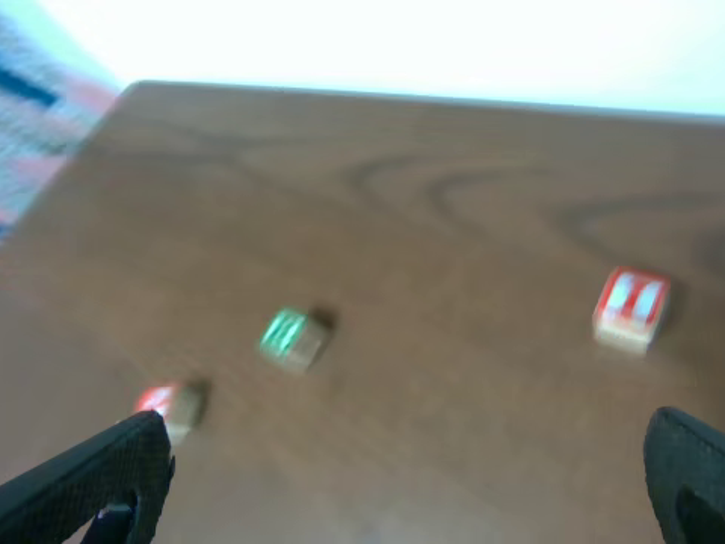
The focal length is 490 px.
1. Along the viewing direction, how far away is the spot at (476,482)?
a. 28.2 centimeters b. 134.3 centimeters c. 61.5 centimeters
a
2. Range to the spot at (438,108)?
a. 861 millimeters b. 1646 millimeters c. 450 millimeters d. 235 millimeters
c
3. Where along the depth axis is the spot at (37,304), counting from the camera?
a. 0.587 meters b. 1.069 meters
a
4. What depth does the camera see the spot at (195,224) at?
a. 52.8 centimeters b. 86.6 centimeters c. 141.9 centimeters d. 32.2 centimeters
a
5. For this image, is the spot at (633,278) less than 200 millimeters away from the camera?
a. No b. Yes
a
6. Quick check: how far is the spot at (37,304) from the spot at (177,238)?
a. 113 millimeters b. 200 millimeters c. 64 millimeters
b
